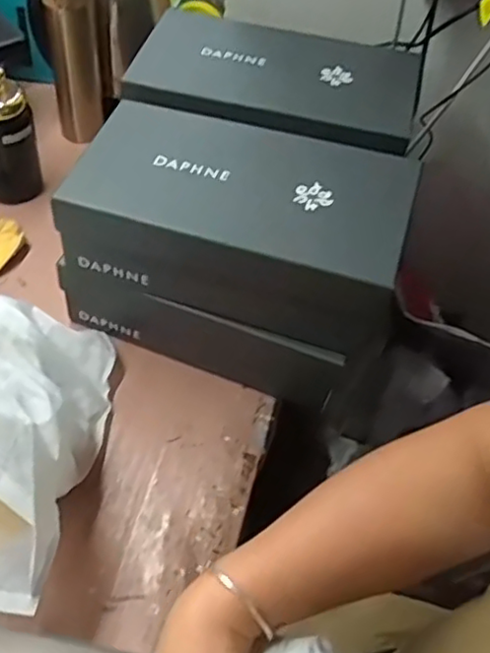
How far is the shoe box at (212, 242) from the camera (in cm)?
61.2
